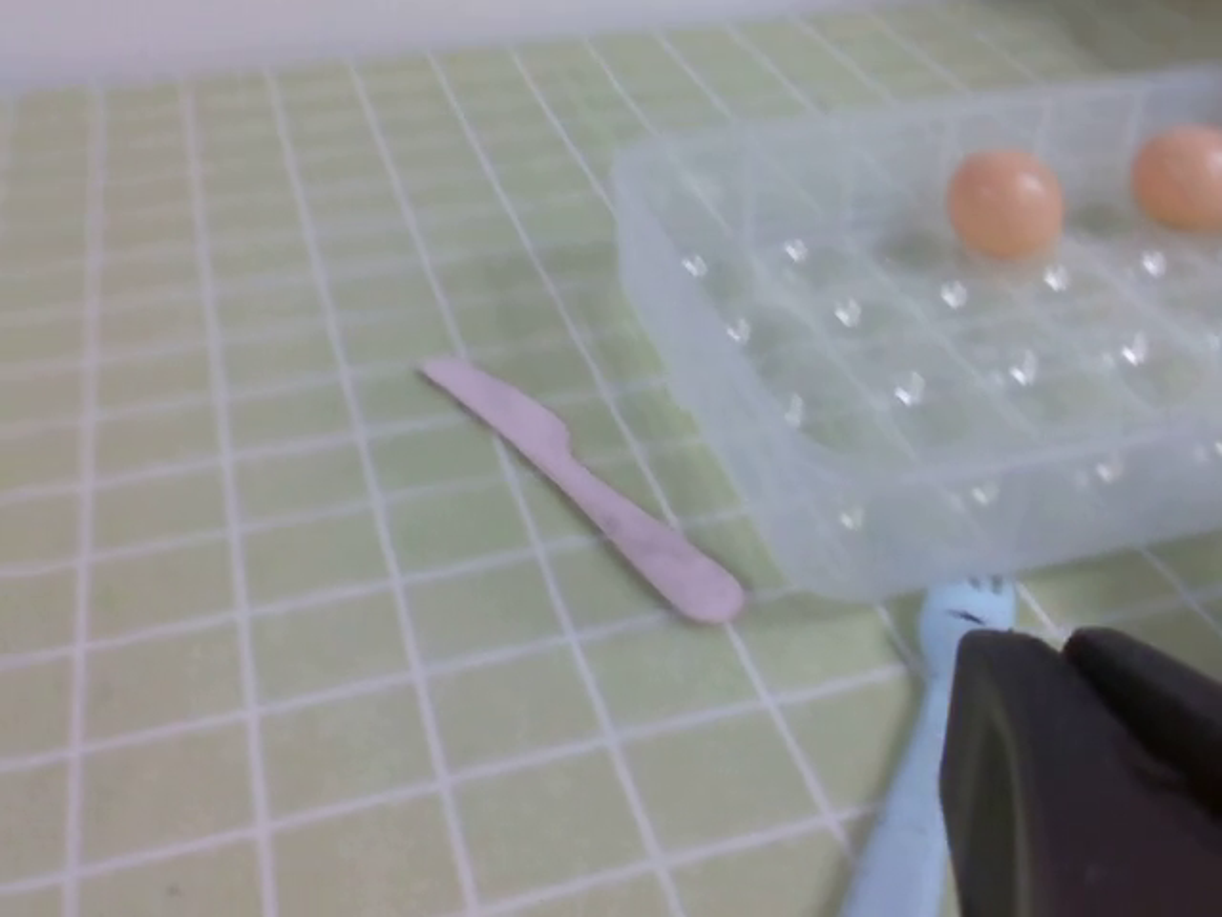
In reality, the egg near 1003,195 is 48 mm wide.
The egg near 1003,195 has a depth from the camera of 505 mm.
